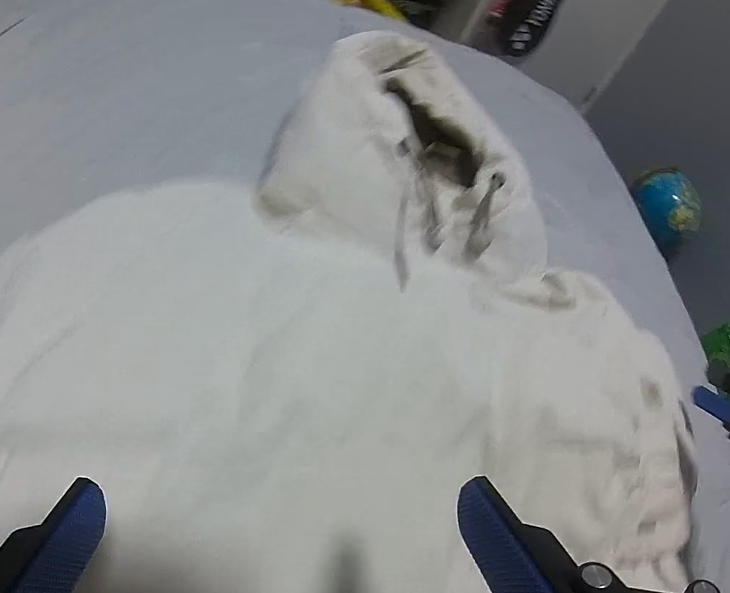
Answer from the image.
Question: What's the range from the camera to the spot at (33,205)?
Answer: 0.261 metres

Question: What's the range from the camera to the spot at (480,400)?
Answer: 0.286 metres

Question: What's the range from the camera to the spot at (562,63)?
Answer: 1.809 metres

Question: What's the range from the camera to the spot at (129,133)?
Answer: 0.344 metres

Question: What's the range from the camera to the spot at (256,472)?
Answer: 0.195 metres

Question: What's the range from the camera to the spot at (410,345)?
Answer: 0.285 metres

Question: I'd like the distance from the camera to the spot at (416,252).
Answer: 0.318 metres

Question: Distance from the spot at (480,400) to the spot at (256,472)?
Answer: 0.158 metres

